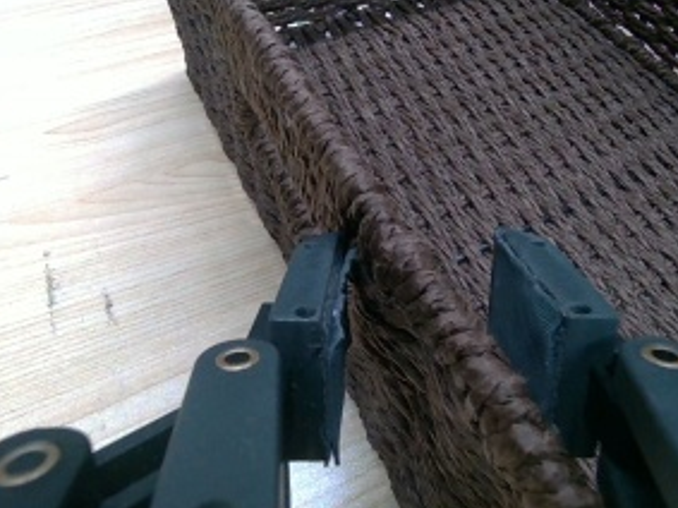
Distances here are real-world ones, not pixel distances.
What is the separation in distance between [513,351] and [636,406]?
0.079 ft

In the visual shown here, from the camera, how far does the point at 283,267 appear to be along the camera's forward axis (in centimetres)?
22.6

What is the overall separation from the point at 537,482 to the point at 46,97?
31.8 centimetres

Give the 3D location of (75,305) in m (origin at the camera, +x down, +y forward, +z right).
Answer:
(0.021, 0.217, -0.107)

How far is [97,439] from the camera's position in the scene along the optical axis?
0.185 metres

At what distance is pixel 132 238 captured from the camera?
0.776ft

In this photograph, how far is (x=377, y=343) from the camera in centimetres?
11.8

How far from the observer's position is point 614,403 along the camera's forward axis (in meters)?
0.069

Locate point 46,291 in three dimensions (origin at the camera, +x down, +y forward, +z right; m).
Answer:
(0.015, 0.221, -0.120)

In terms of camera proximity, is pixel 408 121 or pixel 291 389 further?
pixel 408 121

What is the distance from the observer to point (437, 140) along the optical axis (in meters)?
0.254

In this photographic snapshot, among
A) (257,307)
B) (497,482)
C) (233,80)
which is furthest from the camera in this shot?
(257,307)

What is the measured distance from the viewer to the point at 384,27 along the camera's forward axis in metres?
0.307

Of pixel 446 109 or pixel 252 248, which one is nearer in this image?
pixel 252 248

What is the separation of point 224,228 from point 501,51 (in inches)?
7.45

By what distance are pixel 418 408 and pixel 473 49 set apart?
254 millimetres

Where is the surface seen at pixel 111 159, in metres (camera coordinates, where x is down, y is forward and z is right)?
(-0.048, 0.266, -0.114)

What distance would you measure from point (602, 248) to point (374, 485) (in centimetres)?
13.6

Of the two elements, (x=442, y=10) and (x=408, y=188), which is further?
(x=442, y=10)

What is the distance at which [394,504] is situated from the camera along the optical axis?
0.172 m

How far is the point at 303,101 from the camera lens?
0.120 m

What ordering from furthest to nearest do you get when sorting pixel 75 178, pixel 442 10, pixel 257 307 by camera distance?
pixel 442 10 > pixel 75 178 > pixel 257 307

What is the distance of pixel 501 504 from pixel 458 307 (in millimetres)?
28
